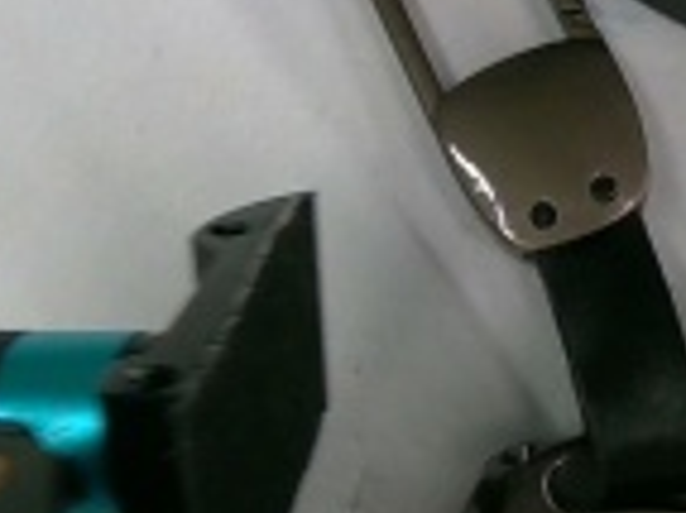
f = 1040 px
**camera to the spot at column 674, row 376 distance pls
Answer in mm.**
92 millimeters.

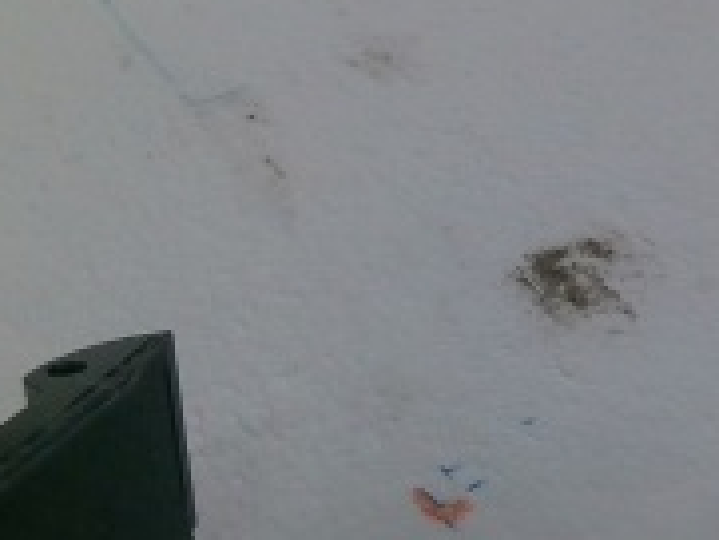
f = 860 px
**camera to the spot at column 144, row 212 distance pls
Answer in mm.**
169 millimeters.

